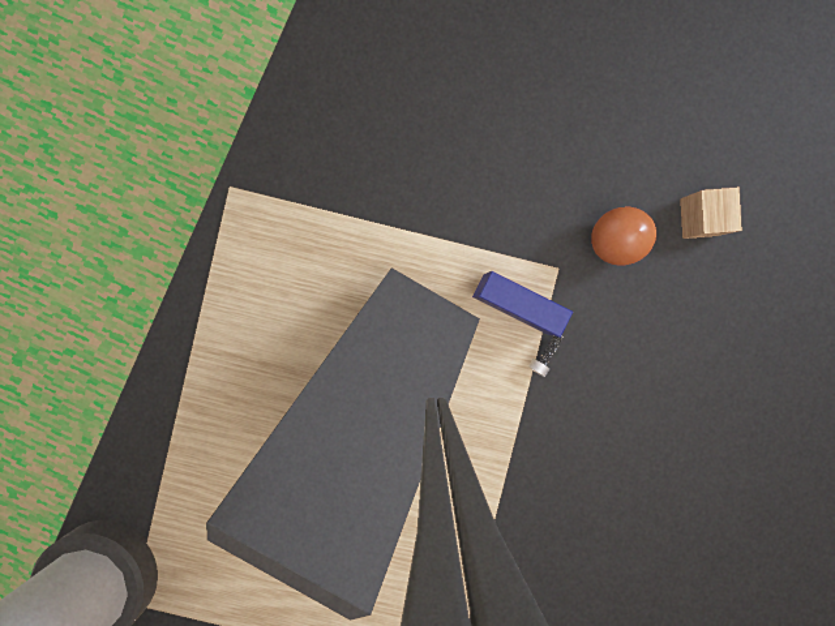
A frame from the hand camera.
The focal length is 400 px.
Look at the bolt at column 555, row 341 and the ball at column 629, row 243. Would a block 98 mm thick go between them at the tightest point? No.
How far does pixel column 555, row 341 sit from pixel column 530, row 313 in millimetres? ~45 mm.
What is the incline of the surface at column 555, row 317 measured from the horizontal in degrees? ~0°.
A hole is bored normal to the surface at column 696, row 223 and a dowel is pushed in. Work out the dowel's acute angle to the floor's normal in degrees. ~90°.
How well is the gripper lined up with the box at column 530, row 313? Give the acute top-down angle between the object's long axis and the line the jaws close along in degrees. ~27°.
